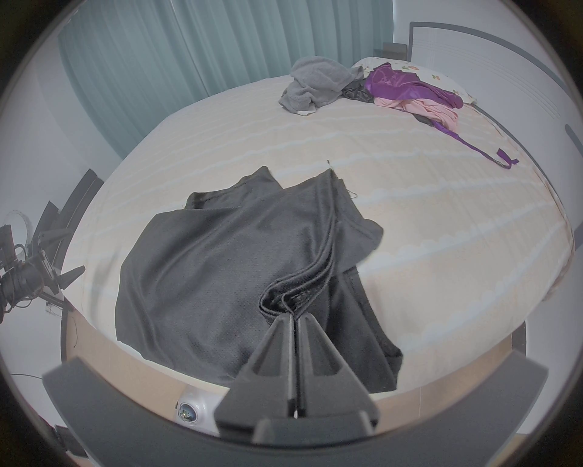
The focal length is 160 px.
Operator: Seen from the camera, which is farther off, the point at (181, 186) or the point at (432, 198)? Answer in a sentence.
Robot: Comparing the point at (432, 198) and the point at (181, 186), the more distant object is the point at (181, 186).
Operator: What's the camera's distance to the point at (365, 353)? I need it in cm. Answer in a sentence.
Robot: The camera's distance to the point at (365, 353) comes out to 8.6cm.
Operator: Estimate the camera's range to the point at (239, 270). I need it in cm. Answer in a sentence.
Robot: Seen from the camera, the point at (239, 270) lies at a depth of 12.7cm.
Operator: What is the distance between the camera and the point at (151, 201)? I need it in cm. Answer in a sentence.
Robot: The point at (151, 201) appears at a camera distance of 25.8cm.
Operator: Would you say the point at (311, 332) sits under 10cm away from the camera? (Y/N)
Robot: Y
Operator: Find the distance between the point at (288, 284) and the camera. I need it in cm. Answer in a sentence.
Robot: In this image, the depth of the point at (288, 284) is roughly 11.4cm.
